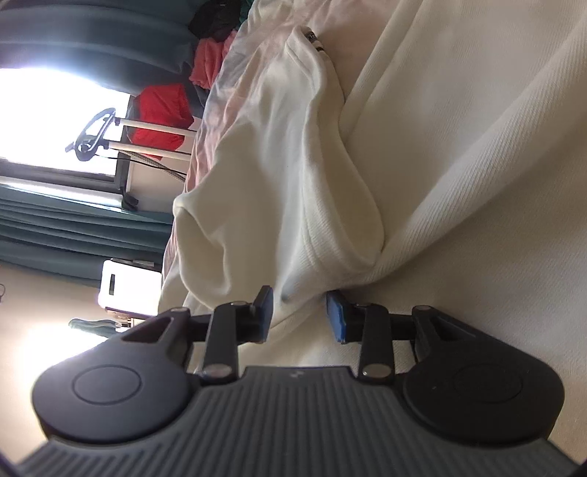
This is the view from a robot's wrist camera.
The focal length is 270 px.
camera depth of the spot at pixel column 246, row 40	364 millimetres
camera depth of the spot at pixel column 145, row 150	907 millimetres
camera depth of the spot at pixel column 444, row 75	111 millimetres
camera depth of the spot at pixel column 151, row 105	968 millimetres
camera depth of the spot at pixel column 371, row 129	153 millimetres
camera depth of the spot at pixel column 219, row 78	413 millimetres
